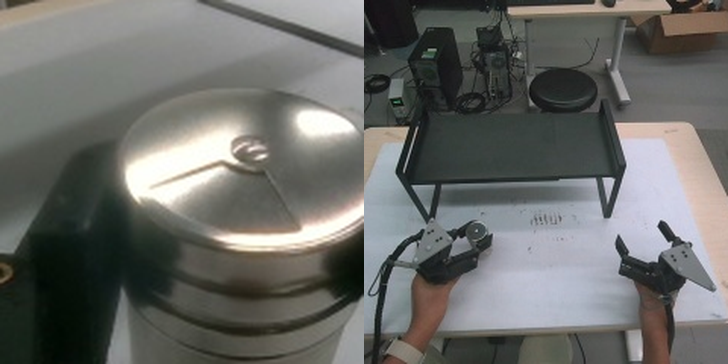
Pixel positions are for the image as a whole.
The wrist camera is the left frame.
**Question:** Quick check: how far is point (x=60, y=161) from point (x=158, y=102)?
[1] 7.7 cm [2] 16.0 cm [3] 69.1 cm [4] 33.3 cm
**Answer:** [1] 7.7 cm

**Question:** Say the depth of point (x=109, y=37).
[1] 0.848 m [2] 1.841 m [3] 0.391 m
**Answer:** [3] 0.391 m

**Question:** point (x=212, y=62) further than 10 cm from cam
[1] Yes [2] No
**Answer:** [1] Yes

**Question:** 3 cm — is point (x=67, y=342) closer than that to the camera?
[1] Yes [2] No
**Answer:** [2] No

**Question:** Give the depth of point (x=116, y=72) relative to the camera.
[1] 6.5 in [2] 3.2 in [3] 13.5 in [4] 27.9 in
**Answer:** [3] 13.5 in

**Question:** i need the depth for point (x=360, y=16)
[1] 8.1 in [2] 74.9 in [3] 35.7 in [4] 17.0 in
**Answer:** [4] 17.0 in

